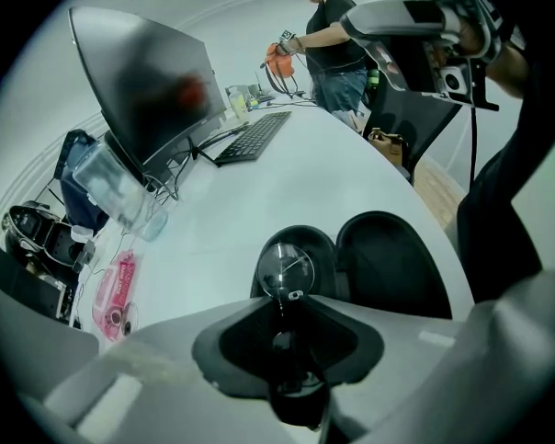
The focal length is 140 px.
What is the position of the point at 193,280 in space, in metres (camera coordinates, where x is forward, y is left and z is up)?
(0.163, 0.114, -0.079)

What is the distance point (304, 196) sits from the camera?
0.204 meters

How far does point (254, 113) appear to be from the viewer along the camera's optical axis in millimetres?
716

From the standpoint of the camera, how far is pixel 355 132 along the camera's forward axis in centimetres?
30.6

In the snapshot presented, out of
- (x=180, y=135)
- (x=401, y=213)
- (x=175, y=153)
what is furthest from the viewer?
(x=175, y=153)

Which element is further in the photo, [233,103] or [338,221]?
[233,103]

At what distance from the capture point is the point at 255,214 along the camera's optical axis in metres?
0.205

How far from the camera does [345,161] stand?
0.235 meters

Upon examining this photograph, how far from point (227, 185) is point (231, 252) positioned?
15.8 cm

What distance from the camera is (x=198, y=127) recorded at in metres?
0.348

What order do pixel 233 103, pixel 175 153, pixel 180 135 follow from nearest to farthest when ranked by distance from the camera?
pixel 180 135
pixel 175 153
pixel 233 103

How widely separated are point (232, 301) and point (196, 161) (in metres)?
0.493

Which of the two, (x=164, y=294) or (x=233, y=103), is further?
(x=233, y=103)

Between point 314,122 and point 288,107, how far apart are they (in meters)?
0.392

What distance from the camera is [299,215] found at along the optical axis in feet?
0.607

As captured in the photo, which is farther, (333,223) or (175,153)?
(175,153)

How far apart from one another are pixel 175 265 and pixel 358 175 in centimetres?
33.2

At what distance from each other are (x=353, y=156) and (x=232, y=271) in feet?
0.953

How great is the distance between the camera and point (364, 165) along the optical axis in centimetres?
21.8

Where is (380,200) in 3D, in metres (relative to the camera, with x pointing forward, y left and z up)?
(0.166, -0.145, 0.031)

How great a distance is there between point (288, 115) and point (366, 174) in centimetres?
48.0

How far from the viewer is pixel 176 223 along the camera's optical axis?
0.245m

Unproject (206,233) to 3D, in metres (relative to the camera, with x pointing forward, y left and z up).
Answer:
(0.207, 0.113, -0.019)
